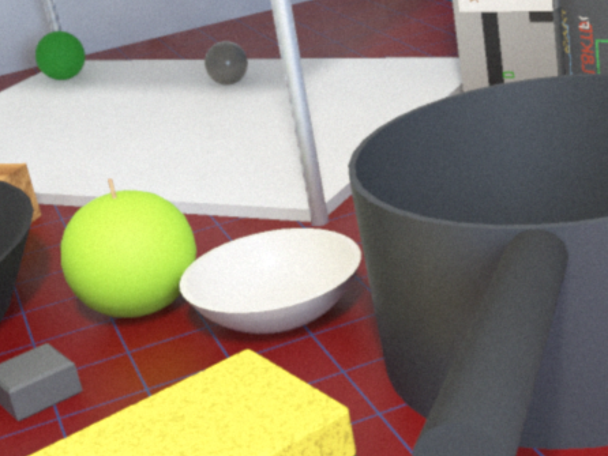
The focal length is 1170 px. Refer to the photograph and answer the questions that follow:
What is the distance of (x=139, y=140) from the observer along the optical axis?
85.3 cm

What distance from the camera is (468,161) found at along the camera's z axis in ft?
1.84

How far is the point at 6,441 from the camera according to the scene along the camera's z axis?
0.52m

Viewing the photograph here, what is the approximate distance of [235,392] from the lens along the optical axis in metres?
0.47

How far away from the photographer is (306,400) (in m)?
0.45

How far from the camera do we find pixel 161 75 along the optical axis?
1007 mm

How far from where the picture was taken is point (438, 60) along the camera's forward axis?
2.997 ft

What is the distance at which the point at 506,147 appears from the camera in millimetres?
565

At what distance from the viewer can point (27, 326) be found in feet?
2.04
